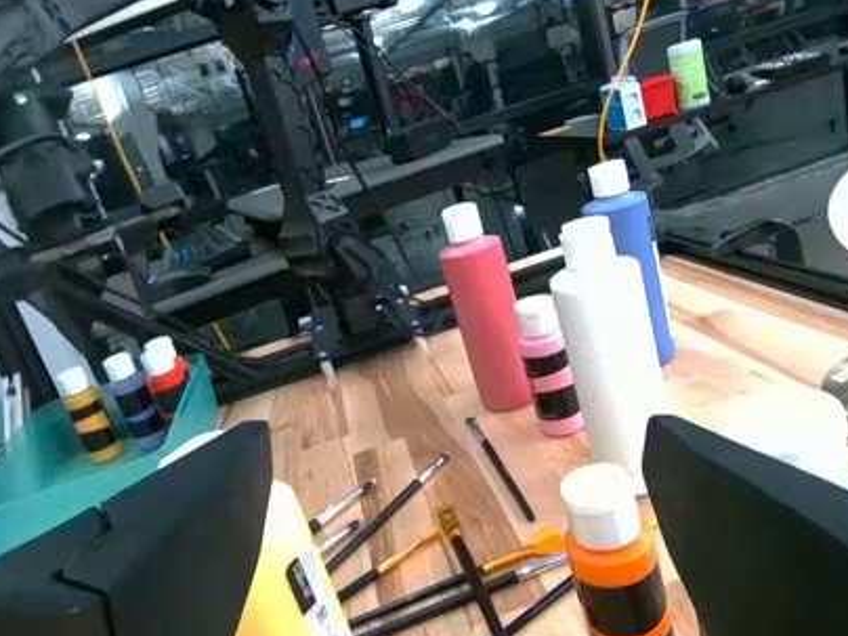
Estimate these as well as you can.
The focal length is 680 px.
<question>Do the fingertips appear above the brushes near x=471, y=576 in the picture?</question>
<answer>yes</answer>
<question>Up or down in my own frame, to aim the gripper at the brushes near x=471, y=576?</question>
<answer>down</answer>
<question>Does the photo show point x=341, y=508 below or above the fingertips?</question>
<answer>below</answer>
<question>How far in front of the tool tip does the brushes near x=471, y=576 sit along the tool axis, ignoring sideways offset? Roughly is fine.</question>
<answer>~0.20 meters</answer>
